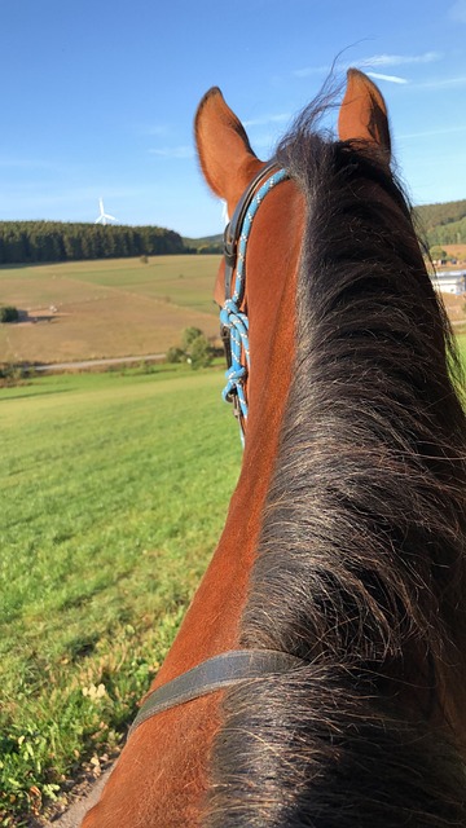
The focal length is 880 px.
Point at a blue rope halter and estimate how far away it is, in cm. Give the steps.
Location: (236, 299)
Opposite edges: (244, 444), (262, 170)
Apparent size = sqrt((262 - 244)**2 + (444 - 170)**2) = 275 px
Real size ~ 29.0 cm
Distance from the camera = focal length * real size / apparent size = 880 * 29.0 / 275 = 92.8 cm
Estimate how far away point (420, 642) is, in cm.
64.1
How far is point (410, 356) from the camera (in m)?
0.676
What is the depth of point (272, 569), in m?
0.615
